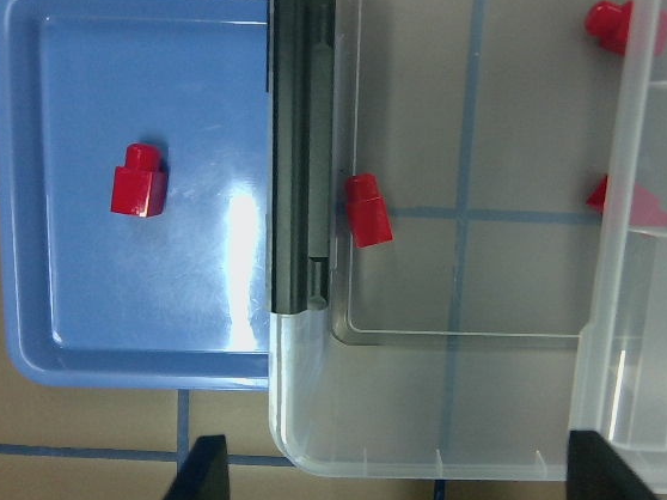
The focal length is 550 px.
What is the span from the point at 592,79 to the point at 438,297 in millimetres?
220

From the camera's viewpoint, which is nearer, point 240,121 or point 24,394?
point 240,121

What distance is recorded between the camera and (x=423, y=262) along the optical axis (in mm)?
475

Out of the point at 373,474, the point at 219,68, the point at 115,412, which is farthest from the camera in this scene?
the point at 115,412

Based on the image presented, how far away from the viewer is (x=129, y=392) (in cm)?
50.2

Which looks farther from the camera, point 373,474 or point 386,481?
point 386,481

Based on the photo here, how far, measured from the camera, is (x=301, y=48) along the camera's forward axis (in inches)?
11.31

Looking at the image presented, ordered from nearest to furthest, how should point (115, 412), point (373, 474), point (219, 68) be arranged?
point (373, 474) < point (219, 68) < point (115, 412)

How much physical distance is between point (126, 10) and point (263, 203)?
18.7cm

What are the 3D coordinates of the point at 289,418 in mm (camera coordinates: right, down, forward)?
(-25, 98, 325)

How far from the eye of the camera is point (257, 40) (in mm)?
451

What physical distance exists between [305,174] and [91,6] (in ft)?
0.893

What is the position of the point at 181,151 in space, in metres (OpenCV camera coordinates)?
(-0.127, -0.083, 0.468)

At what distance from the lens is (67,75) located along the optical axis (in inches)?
18.14

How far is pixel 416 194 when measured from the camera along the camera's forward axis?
466mm

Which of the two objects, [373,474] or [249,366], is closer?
[373,474]

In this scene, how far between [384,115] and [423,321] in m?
0.180

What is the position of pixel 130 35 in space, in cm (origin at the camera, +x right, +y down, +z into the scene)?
(-16.4, -17.4, 45.4)

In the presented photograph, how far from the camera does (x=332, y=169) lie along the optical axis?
0.304 metres

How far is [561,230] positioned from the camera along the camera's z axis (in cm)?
46.8

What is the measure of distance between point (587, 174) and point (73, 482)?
21.05 inches

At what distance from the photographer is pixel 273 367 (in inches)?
12.67

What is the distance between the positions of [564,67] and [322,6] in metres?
0.253
